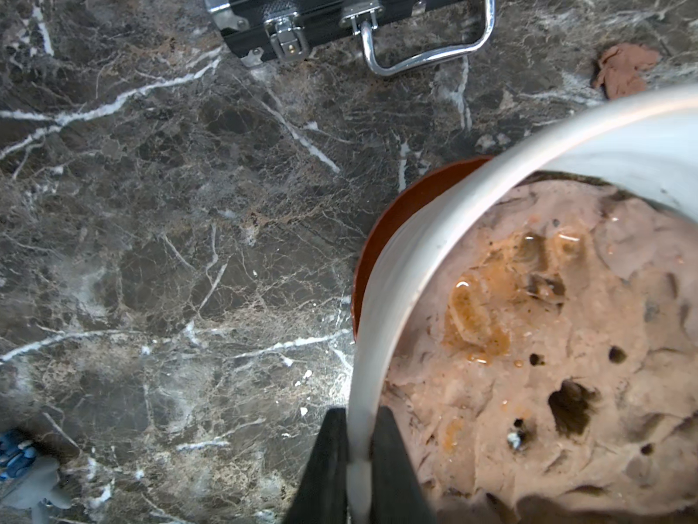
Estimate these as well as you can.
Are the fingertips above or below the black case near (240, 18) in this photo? Below
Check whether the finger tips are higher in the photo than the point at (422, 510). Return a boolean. True
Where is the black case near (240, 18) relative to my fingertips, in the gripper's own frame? 7.8 cm left; 13.0 cm up; 17.6 cm forward
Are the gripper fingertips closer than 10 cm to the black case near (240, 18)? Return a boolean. False
